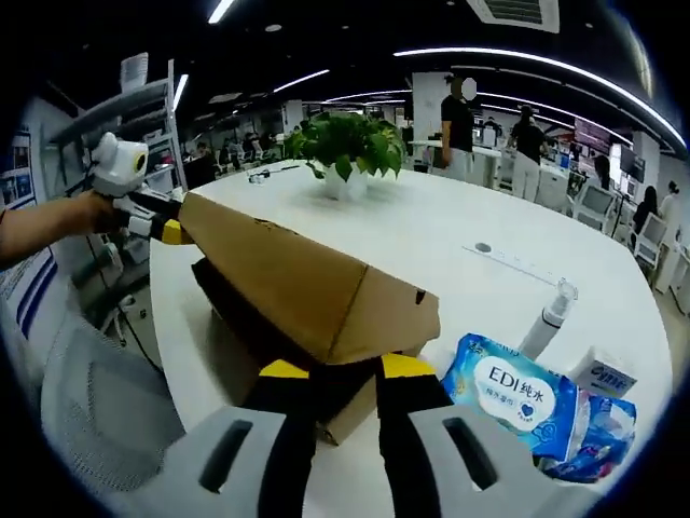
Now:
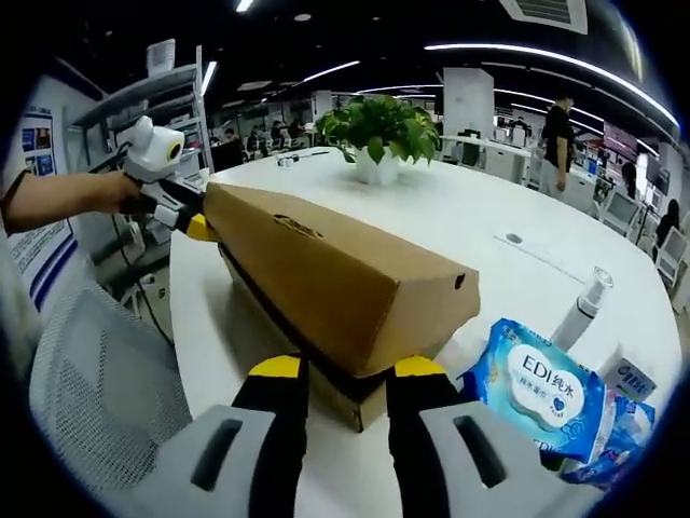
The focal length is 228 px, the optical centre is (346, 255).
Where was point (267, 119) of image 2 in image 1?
[239, 131]
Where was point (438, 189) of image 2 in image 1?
[407, 201]
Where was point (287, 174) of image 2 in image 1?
[258, 191]
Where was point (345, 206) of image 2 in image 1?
[315, 225]
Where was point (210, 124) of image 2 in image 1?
[183, 138]
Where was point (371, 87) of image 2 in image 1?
[341, 95]
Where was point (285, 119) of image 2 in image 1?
[256, 130]
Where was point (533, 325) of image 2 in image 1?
[499, 337]
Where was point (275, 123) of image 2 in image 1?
[246, 135]
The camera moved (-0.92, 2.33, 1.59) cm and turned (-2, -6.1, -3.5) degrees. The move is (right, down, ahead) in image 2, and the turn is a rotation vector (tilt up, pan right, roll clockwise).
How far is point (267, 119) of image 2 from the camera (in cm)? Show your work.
In image 1: (239, 131)
Lens distortion: too large to triangulate
Depth by eye ~ 550.5 cm
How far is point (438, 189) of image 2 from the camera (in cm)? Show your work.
In image 1: (407, 201)
Lens distortion: too large to triangulate
Depth by eye ~ 64.4 cm
